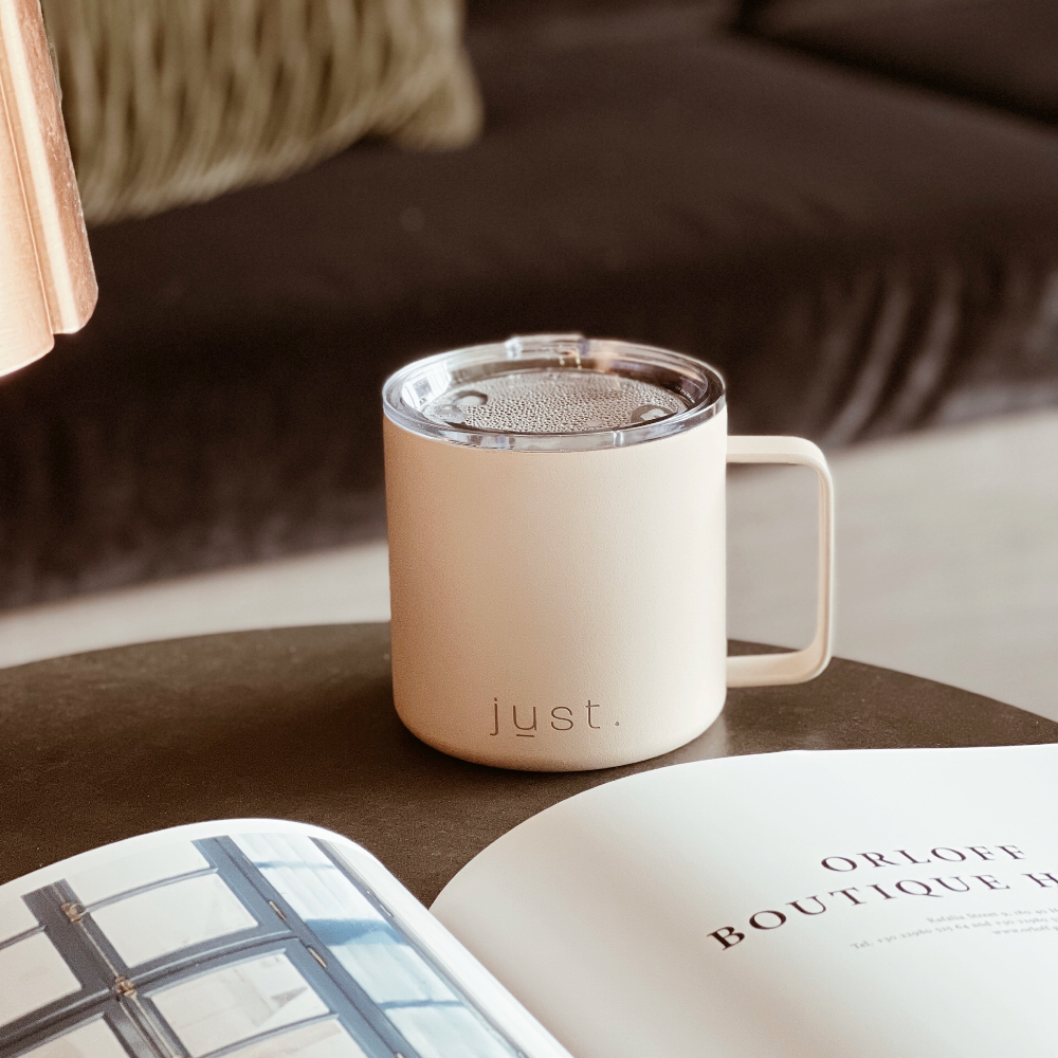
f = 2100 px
> how far the mug handle at (824, 598) from the beige insulated mug at (570, 550)
[millimetres] Answer in a sentence.
The 3D distance between the mug handle at (824, 598) and the beige insulated mug at (570, 550) comes to 87 millimetres.
> How long do you think the mug handle is? [millimetres] Answer in a sentence.
The longest measurement of the mug handle is around 66 millimetres.
